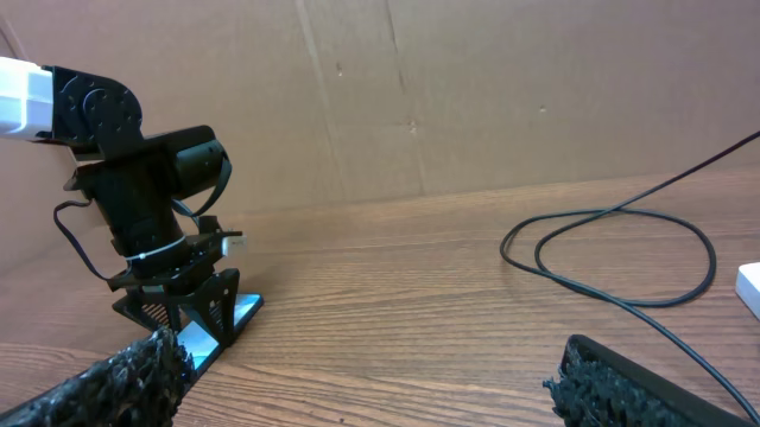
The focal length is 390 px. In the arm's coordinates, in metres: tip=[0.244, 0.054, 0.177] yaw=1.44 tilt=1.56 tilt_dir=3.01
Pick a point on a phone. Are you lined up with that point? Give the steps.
Phone: at (203, 344)
Spot straight below the gripper: below the picture
Error right in the picture ≈ -0.232 m
Error up in the picture ≈ 0.237 m
Picture right, in the arm's axes = (cos(yaw), sin(yaw)) = (cos(1.44), sin(1.44)) = (0.130, 0.991)
Picture up, in the arm's axes = (-sin(yaw), cos(yaw)) = (-0.991, 0.130)
Move = error right × picture right + error up × picture up = -0.232 × (0.130, 0.991) + 0.237 × (-0.991, 0.130) = (-0.265, -0.199) m
Goal = tip + move = (0.244, 0.054) + (-0.265, -0.199) = (-0.021, -0.145) m
Distance to move = √((-0.265)² + (-0.199)²) = 0.331 m
Lined up (within 0.02 m)? 0.331 ≥ 0.02, so no
